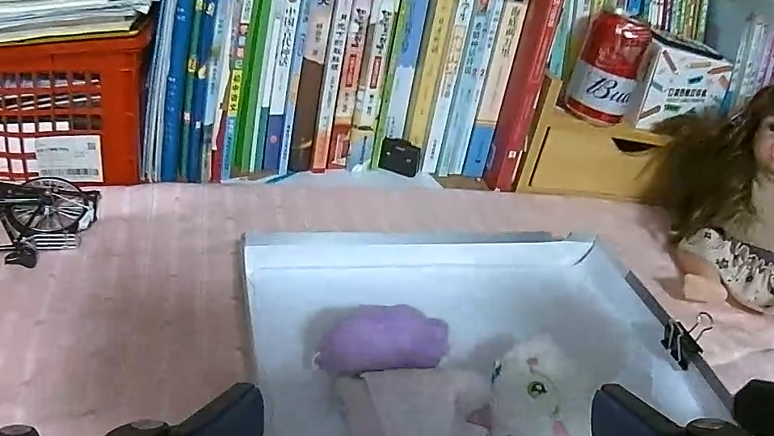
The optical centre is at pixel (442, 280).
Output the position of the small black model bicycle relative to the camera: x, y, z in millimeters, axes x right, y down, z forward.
(-300, -25, 395)

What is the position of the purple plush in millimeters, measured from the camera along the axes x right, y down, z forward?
(-28, 48, 317)

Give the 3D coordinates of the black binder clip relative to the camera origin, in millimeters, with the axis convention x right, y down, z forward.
(181, 72, 412)

